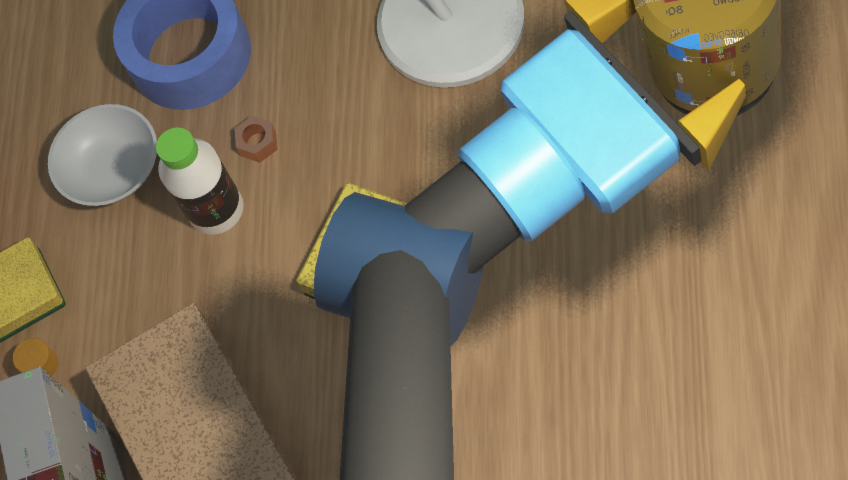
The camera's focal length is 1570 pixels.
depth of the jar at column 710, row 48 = 0.90 m
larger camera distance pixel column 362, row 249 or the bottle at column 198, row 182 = The bottle at column 198, row 182
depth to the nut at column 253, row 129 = 1.34 m
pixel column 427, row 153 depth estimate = 1.32 m
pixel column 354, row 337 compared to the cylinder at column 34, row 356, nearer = Pixel column 354, row 337
